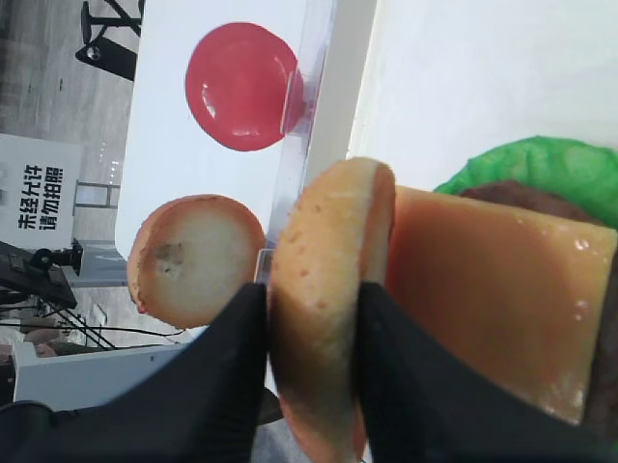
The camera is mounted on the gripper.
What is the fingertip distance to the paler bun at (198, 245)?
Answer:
204 millimetres
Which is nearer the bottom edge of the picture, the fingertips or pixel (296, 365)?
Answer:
pixel (296, 365)
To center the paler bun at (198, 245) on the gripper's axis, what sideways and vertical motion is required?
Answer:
left: 73 millimetres, down: 65 millimetres
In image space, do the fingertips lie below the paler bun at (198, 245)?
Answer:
yes
